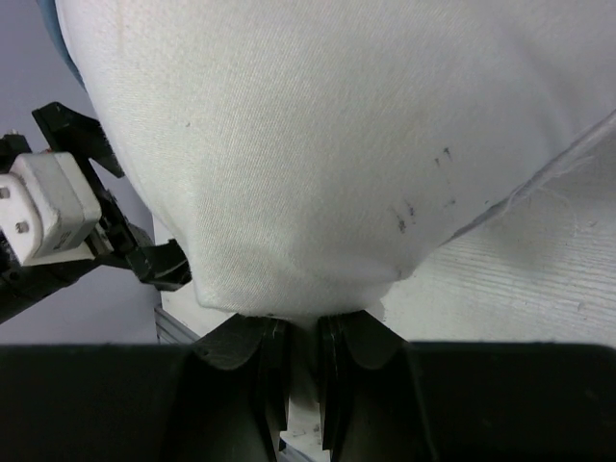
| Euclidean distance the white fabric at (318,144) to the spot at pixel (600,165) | 0.186 m |
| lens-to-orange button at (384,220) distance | orange button not found |
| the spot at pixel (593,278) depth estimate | 0.214 m |
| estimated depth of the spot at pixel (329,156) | 0.105 m |
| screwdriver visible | no |
